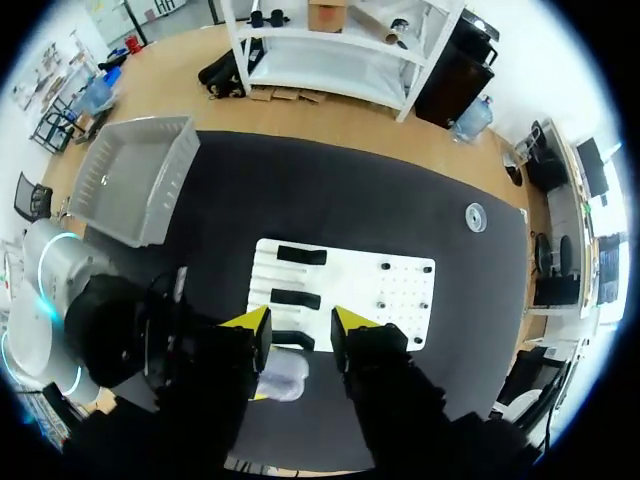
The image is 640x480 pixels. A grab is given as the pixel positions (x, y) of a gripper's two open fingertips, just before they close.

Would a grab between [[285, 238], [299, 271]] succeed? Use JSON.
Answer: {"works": true}

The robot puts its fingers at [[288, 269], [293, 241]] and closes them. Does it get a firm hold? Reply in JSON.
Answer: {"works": true}

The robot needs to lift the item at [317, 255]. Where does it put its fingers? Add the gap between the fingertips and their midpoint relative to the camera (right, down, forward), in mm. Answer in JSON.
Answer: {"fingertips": [[299, 271], [303, 243]], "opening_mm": 41, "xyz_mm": [-9, 34, 304]}

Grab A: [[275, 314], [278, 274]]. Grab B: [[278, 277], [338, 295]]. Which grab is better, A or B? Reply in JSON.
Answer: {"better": "A", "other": "slips"}

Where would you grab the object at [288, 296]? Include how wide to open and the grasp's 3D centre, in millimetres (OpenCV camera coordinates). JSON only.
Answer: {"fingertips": [[293, 311], [297, 283]], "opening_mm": 42, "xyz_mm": [-17, 92, 291]}

